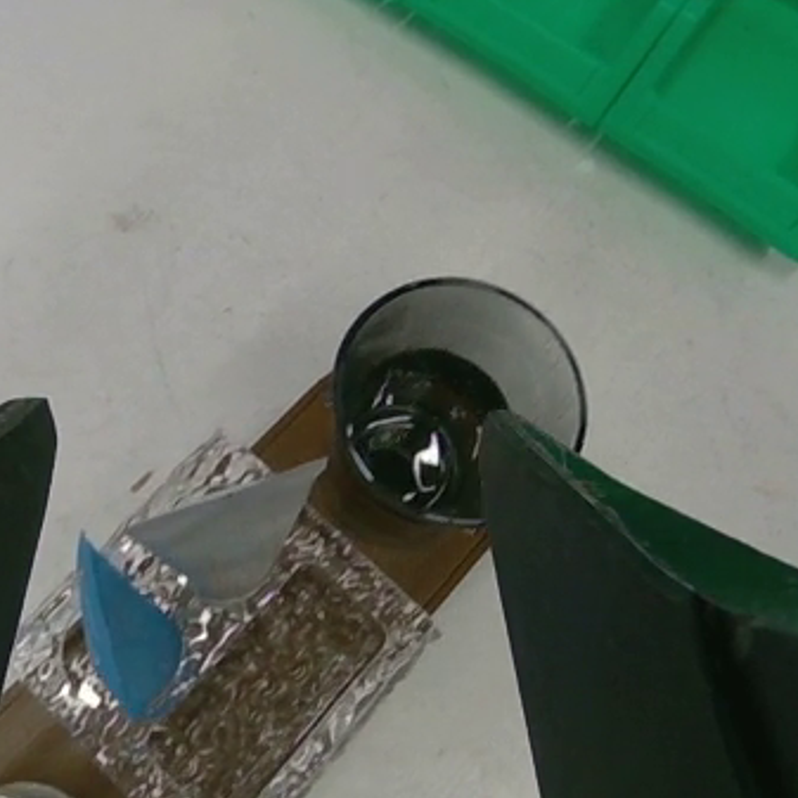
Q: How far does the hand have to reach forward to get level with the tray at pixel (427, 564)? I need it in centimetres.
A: Along the gripper's pointing direction, the tray at pixel (427, 564) lies ahead of the fingertips by 8.4 centimetres.
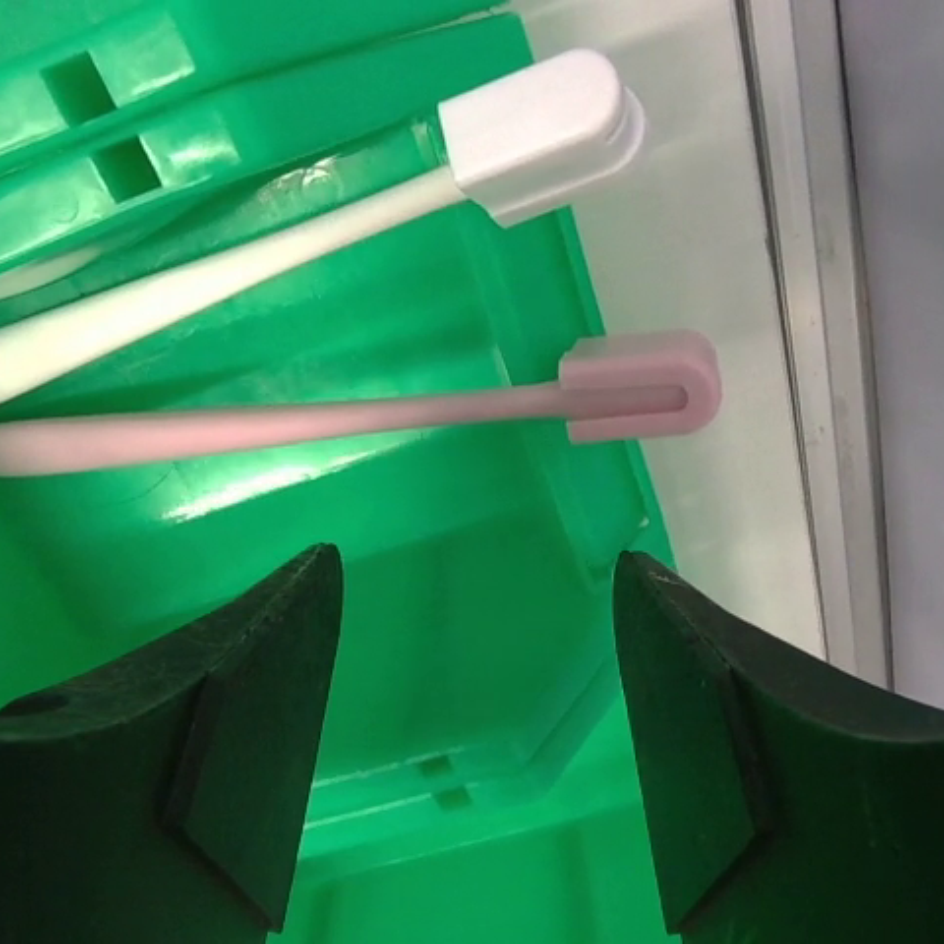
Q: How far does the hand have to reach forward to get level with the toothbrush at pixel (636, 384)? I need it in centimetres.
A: Along the gripper's pointing direction, the toothbrush at pixel (636, 384) lies ahead of the fingertips by 1.5 centimetres.
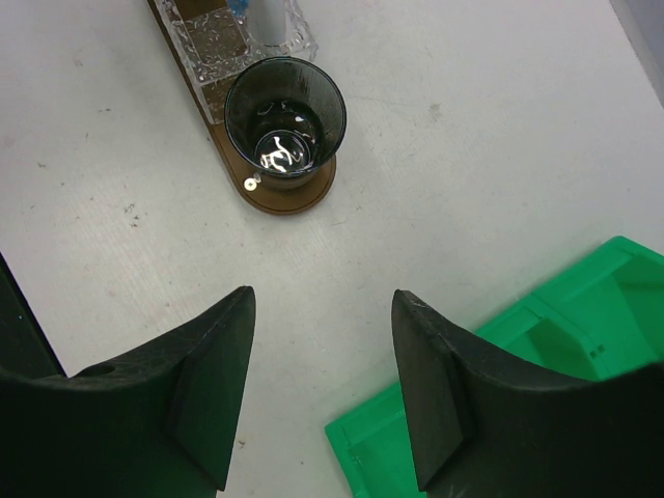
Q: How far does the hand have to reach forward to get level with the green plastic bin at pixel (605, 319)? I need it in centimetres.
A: Along the gripper's pointing direction, the green plastic bin at pixel (605, 319) lies ahead of the fingertips by 14.4 centimetres.
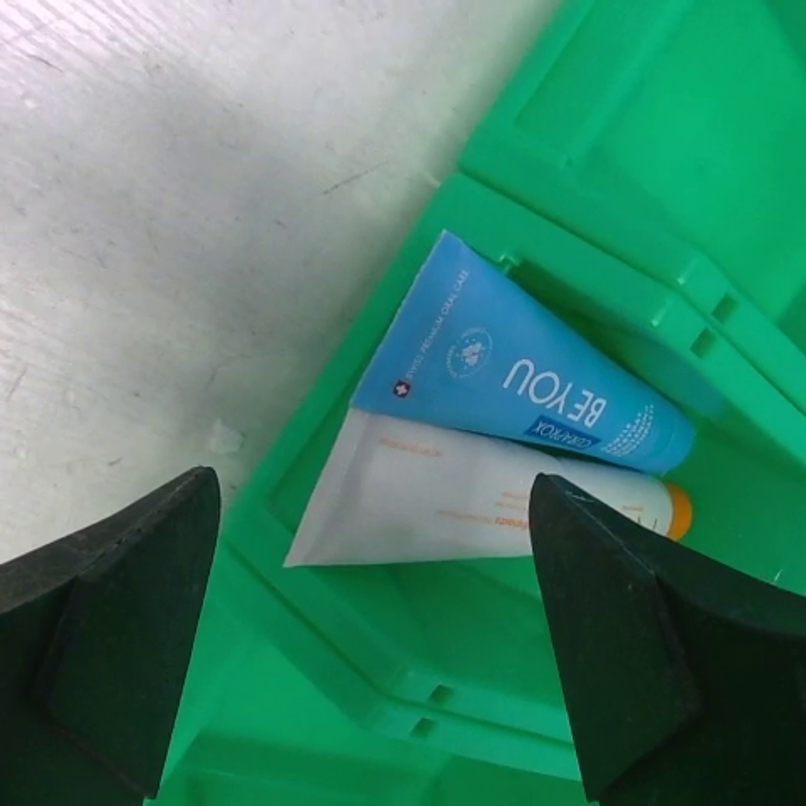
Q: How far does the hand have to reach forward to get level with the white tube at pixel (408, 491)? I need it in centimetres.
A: Along the gripper's pointing direction, the white tube at pixel (408, 491) lies ahead of the fingertips by 1.6 centimetres.
